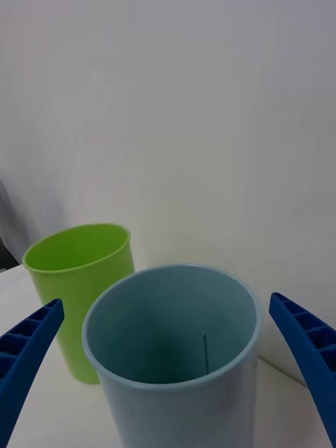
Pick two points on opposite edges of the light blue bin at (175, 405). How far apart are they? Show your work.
Actual span ≈ 13.6 cm
Opposite edges: (87, 356), (256, 356)
Span in the image = 256 − 87 = 169 px
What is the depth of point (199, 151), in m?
0.402
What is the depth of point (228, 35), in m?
0.309
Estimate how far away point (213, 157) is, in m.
0.387
